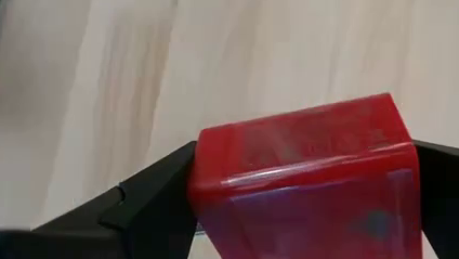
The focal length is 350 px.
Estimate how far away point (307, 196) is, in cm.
8.2
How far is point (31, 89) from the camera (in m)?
0.19
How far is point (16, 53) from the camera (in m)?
0.19
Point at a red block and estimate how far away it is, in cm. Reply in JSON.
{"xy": [305, 184], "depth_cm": 8.0}
